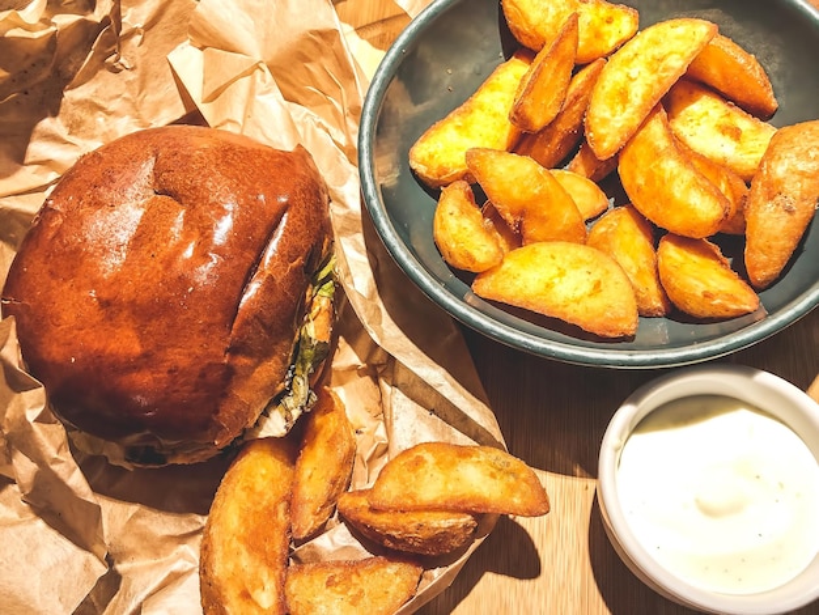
What distance is the golden crispy potato wedge @ <458, 482> from the camera at? (in cm)
Answer:
I'd estimate 47.7 cm.
the depth at the surface at <161, 382>? (in cm)
Answer:
It's about 47.6 cm away.
From the camera, how far is the surface at <297, 84>? (in cm)
Answer:
About 55.2 cm.
For the log: distance between the surface at <716, 121> and the golden crispy potato wedge @ <458, 482>? (in cm)
Answer:
It comes to 17.1 cm.
what depth is the surface at <666, 313> at
(in cm)
Answer:
It's about 49.6 cm away.
How far does the camera sit from the surface at <716, 121>? (in cm)
Answer:
Somewhere near 50.1 cm.
The surface at <666, 313> and the surface at <161, 382>: distance? (in cm)
Answer:
Roughly 19.2 cm in a straight line.
